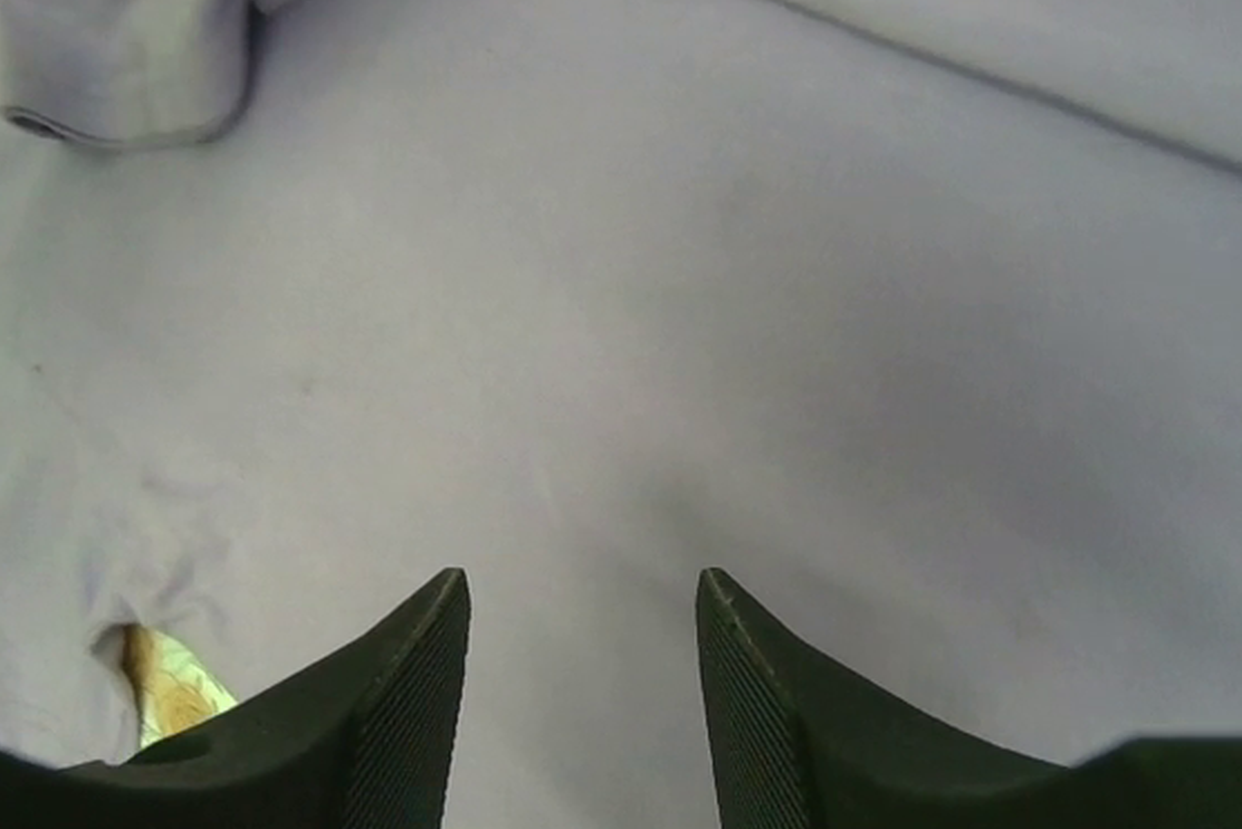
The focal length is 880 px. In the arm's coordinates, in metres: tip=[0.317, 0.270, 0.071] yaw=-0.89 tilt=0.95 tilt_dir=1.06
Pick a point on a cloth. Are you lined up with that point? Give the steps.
Cloth: pixel (584, 280)
Going straight down, the gripper lands at: (697, 555)
Offset right in the picture ≈ -0.027 m
Offset up in the picture ≈ 0.065 m
Picture right, in the arm's axes = (cos(yaw), sin(yaw)) = (cos(-0.89), sin(-0.89)) = (0.629, -0.777)
Picture up, in the arm's axes = (-sin(yaw), cos(yaw)) = (0.777, 0.629)
Move = offset right × picture right + offset up × picture up = -0.027 × (0.629, -0.777) + 0.065 × (0.777, 0.629) = (0.034, 0.062) m
Target = tip + move = (0.317, 0.270) + (0.034, 0.062) = (0.351, 0.332) m
Distance to move = √(0.034² + 0.062²) = 0.071 m
Lined up (within 0.02 m)? 0.071 ≥ 0.02, so no
